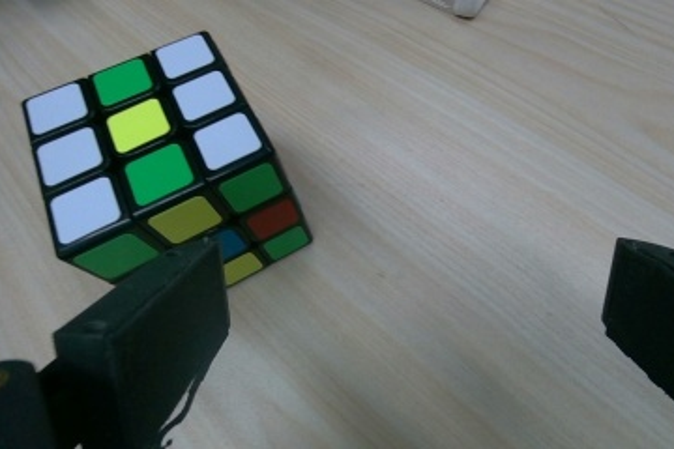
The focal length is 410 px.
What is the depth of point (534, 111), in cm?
17.5
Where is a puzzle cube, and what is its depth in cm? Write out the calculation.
Pixel: (160, 171)
Edges: (50, 222), (267, 138)
Apparent size = sqrt((267 - 50)**2 + (222 - 138)**2) = 233 px
Physical size ~ 5.5 cm
Distance from the camera = focal length * physical size / apparent size = 410 * 5.5 / 233 = 9.7 cm
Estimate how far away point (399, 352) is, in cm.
13.4
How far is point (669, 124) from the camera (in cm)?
16.8
